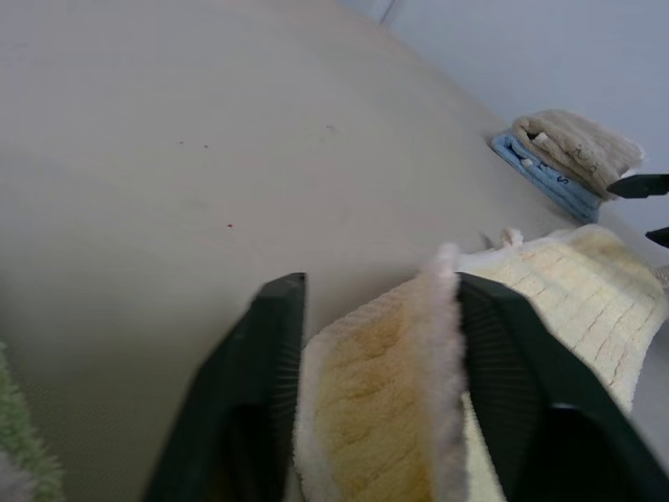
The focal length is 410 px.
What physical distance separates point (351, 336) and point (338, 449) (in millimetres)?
46

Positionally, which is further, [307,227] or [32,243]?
[307,227]

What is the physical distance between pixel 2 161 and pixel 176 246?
0.207 feet

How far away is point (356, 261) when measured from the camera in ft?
0.638

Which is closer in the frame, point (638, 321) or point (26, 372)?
point (26, 372)

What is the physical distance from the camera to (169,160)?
0.179m

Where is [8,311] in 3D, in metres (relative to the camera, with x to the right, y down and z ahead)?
(-0.085, 0.015, 0.106)

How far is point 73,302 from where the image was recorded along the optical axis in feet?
0.380

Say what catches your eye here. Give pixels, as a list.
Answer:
- towel (387,388)

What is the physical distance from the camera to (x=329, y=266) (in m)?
0.181

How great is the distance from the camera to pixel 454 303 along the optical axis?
8.7cm

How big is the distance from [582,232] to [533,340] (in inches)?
14.06

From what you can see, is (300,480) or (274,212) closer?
(300,480)

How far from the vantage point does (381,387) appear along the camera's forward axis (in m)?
0.128

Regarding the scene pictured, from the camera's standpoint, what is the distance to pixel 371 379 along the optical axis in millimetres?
131

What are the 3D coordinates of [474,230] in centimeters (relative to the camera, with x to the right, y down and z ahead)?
(9.9, -1.5, 29.0)

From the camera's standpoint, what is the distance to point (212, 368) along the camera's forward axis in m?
0.070

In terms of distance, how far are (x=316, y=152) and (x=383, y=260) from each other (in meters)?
0.089
